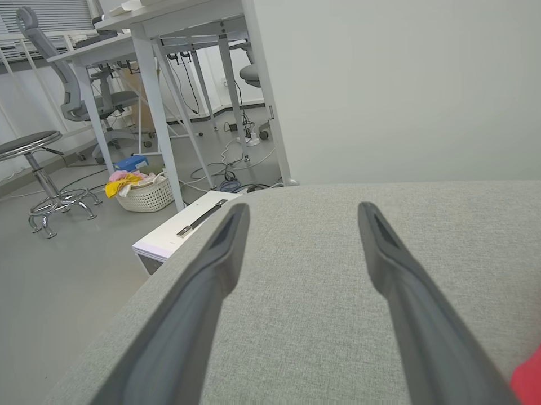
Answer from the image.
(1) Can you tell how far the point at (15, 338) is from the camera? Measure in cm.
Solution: approximately 92.4 centimeters
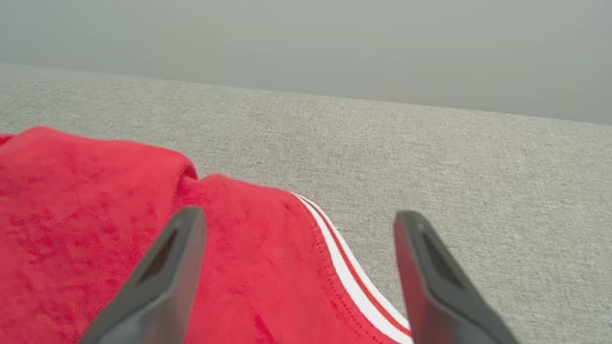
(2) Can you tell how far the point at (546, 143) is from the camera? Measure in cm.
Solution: approximately 36.0 centimeters
